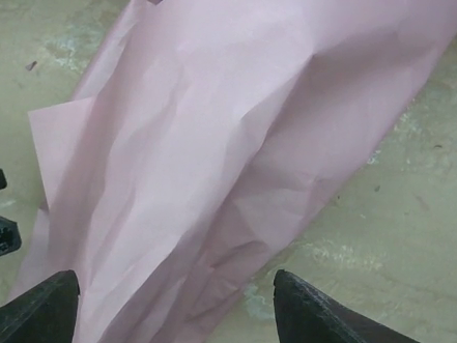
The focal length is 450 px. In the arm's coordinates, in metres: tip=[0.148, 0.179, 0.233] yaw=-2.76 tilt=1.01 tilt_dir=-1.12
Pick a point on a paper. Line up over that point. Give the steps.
Paper: at (253, 79)
Going straight down, the gripper lands at: (204, 313)
Gap right in the picture ≈ 0.033 m
Gap up in the picture ≈ 0.112 m
Picture right, in the arm's axes = (cos(yaw), sin(yaw)) = (cos(-2.76), sin(-2.76)) = (-0.928, -0.372)
Picture up, in the arm's axes = (-sin(yaw), cos(yaw)) = (0.372, -0.928)
Move = gap right × picture right + gap up × picture up = 0.033 × (-0.928, -0.372) + 0.112 × (0.372, -0.928) = (0.011, -0.116) m
New position = tip + move = (0.148, 0.179) + (0.011, -0.116) = (0.159, 0.063) m
Length of the move = √(0.011² + (-0.116)²) = 0.117 m
Already lined up (within 0.02 m)? 0.117 ≥ 0.02, so no
